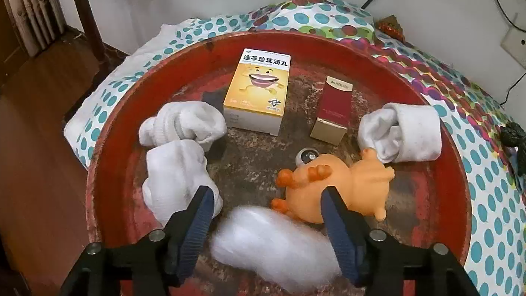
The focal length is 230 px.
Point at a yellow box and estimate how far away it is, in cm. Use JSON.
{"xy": [258, 88], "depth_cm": 20.0}
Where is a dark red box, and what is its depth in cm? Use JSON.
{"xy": [334, 110], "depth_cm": 19.5}
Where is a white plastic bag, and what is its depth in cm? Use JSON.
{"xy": [273, 248], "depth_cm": 12.0}
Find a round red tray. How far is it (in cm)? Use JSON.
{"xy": [120, 118], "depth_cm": 16.5}
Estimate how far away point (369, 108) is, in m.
0.242
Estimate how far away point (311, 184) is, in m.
0.131
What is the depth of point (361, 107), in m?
0.241
